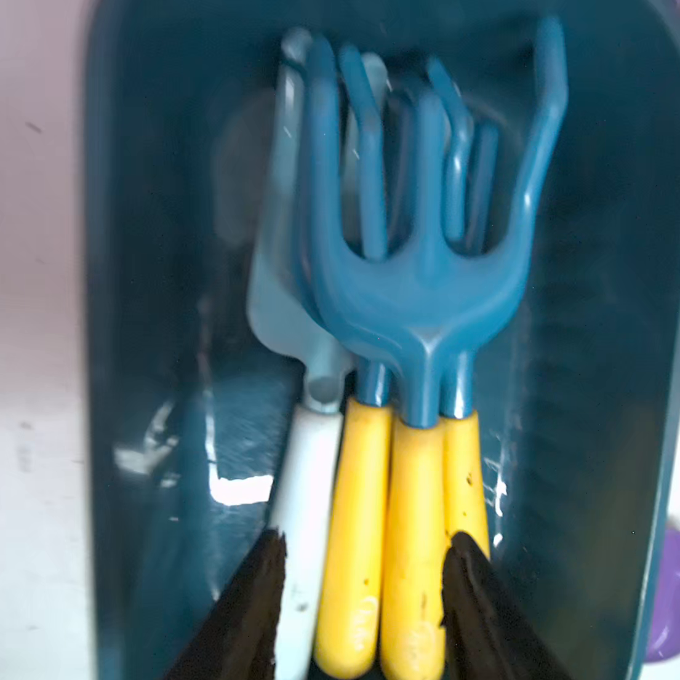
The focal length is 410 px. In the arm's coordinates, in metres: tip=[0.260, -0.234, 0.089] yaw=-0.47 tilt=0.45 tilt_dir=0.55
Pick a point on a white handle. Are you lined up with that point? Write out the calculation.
White handle: pixel (303, 471)
Going straight down, the gripper lands at: (323, 454)
Offset right in the image ≈ -0.008 m
Offset up in the image ≈ -0.006 m
Image right, in the arm's axes = (cos(yaw), sin(yaw)) = (cos(-0.47), sin(-0.47)) = (0.892, -0.453)
Image up, in the arm's axes = (-sin(yaw), cos(yaw)) = (0.453, 0.892)
Move = offset right · image right + offset up · image up = -0.008 · (0.892, -0.453) + (-0.006) · (0.453, 0.892) = (-0.010, -0.002) m
New position = tip + move = (0.260, -0.234) + (-0.010, -0.002) = (0.250, -0.236) m
Length of the move = √((-0.010)² + (-0.002)²) = 0.010 m
Lined up (within 0.02 m)? 0.010 < 0.02, so yes
